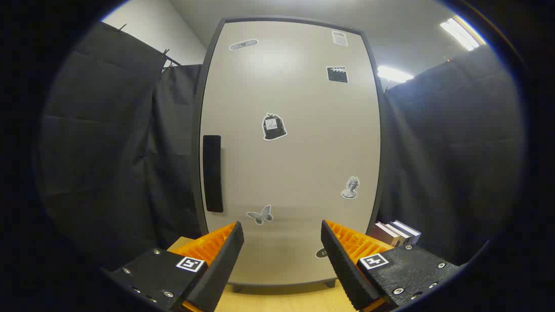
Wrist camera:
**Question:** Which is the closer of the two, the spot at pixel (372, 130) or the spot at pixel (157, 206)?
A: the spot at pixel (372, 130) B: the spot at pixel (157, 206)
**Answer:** A

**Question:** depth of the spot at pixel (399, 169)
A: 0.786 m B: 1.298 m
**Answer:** A

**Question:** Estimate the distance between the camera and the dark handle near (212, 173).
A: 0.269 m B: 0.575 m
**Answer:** A

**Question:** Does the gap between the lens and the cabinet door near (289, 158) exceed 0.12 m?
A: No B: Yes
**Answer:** B

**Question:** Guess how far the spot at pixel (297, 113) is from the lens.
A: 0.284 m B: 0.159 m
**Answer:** A

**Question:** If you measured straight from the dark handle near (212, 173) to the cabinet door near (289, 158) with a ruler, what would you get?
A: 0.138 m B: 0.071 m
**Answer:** A

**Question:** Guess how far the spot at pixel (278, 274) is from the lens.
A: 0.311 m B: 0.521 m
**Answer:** A

